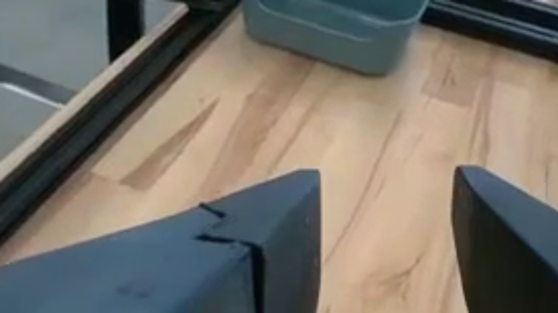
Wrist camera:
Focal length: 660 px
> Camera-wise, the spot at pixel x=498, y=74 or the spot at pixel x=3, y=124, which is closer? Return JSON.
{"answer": "spot at pixel x=498, y=74"}
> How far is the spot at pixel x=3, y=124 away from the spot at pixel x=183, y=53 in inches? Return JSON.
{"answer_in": 51.4}
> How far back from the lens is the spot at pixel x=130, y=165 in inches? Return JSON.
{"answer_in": 17.4}
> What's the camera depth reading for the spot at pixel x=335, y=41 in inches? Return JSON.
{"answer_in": 20.4}
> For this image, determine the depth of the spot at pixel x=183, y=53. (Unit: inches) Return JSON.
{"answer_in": 21.0}
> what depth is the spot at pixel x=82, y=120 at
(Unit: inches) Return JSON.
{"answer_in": 17.8}
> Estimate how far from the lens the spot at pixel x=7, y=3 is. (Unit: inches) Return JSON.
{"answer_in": 82.5}
